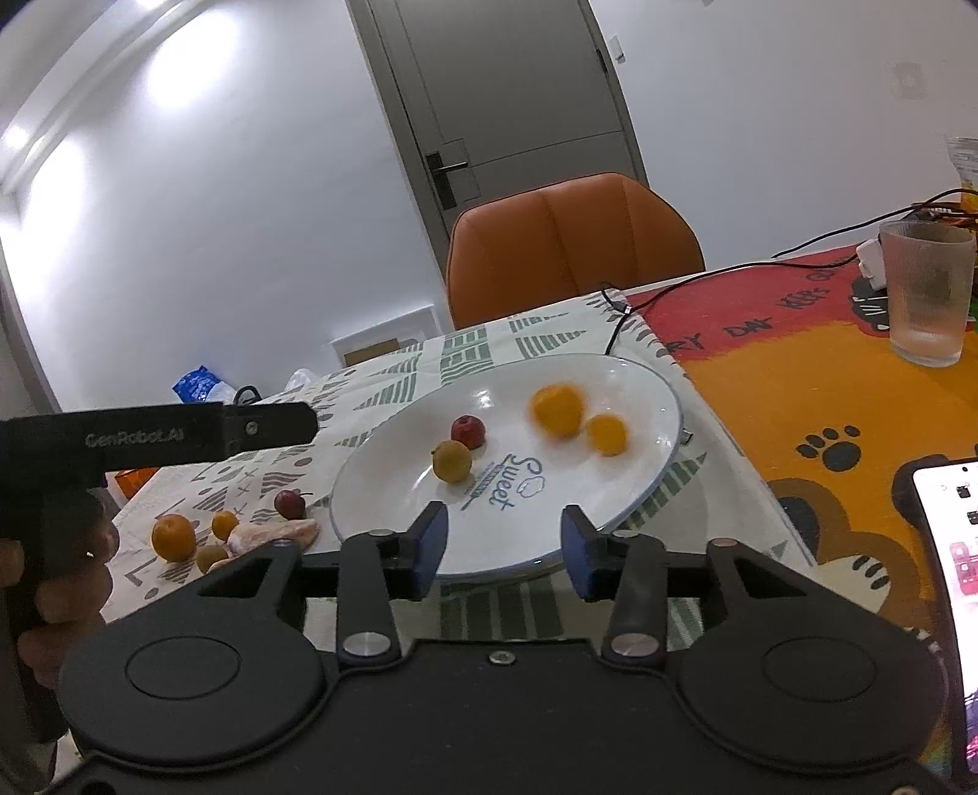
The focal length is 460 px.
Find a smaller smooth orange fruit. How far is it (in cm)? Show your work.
Position in the image: (606, 434)
Edges: (604, 413), (611, 456)
Apparent size = sqrt((611 - 604)**2 + (456 - 413)**2) = 44 px
Actual size ~ 2.5 cm
Depth = focal length * actual size / apparent size = 460 * 2.5 / 44 = 26.1 cm
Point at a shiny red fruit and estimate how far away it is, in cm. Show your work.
Position in the image: (469, 431)
Edges: (453, 422), (485, 440)
Apparent size = sqrt((485 - 453)**2 + (440 - 422)**2) = 37 px
Actual size ~ 2.5 cm
Depth = focal length * actual size / apparent size = 460 * 2.5 / 37 = 31.1 cm
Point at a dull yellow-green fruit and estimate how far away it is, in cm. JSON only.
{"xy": [452, 462], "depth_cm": 27.7}
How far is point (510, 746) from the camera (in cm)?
4.0
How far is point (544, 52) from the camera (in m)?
1.348
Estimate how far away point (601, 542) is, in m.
0.095
